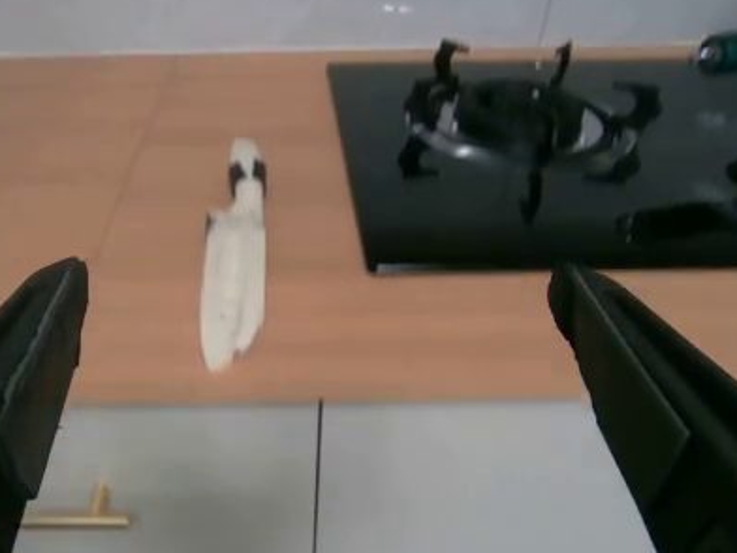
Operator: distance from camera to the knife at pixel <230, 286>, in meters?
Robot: 0.363
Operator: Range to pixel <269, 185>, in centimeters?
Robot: 47.6
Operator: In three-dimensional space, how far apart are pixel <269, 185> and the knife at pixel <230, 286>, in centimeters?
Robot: 13.8
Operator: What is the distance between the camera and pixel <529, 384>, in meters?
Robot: 0.358
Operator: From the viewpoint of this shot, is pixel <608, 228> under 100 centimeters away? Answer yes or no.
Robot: yes
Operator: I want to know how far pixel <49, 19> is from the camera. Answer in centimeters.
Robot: 75.5
